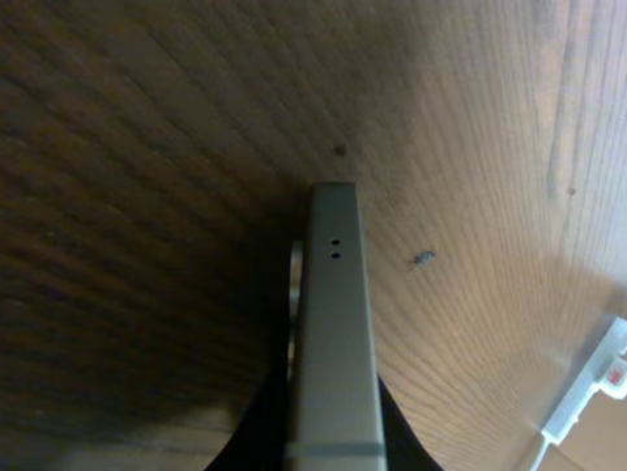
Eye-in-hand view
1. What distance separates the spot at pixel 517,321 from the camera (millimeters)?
About 228mm.
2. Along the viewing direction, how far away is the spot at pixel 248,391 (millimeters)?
About 94mm.
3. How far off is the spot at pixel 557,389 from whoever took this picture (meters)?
About 0.506m.
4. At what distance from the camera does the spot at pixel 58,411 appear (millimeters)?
About 65mm.
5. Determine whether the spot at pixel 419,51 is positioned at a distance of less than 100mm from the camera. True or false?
True.
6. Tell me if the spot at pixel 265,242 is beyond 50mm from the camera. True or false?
True.
